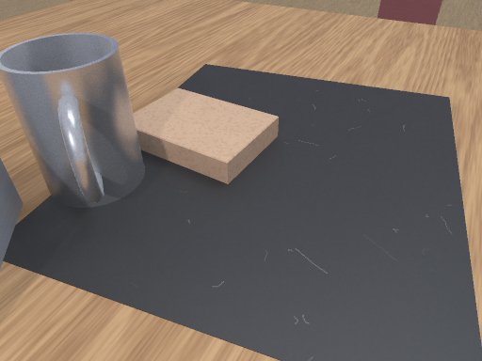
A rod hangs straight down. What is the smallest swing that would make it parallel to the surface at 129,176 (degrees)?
0°
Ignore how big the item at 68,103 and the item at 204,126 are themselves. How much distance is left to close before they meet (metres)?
0.008 meters
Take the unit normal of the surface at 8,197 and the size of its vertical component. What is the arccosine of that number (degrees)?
90°
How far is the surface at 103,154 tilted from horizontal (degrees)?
90°
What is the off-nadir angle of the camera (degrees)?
51°
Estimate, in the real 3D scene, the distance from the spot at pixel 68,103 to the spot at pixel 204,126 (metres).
0.118 meters
